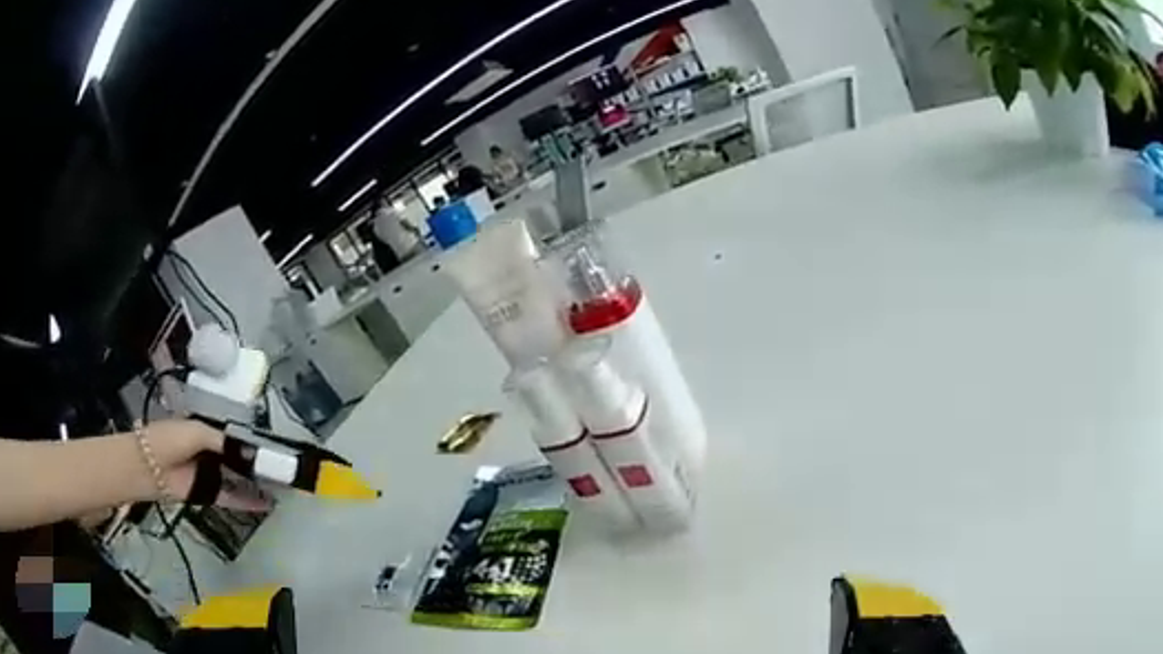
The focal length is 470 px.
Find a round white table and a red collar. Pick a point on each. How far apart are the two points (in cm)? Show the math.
Round white table: pixel (920, 362), depth ~ 24.3 cm
Red collar: pixel (605, 311), depth ~ 23.7 cm
Difference in the image plane ~ 21.8 cm
Depth difference = 24.3 - 23.7 = 0.6 cm
Total distance = sqrt(difference in the image plane**2 + depth difference**2) = sqrt(21.8**2 + 0.6**2) = 21.8 cm
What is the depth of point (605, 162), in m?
2.544
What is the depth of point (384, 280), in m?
3.474
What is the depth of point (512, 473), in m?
0.390
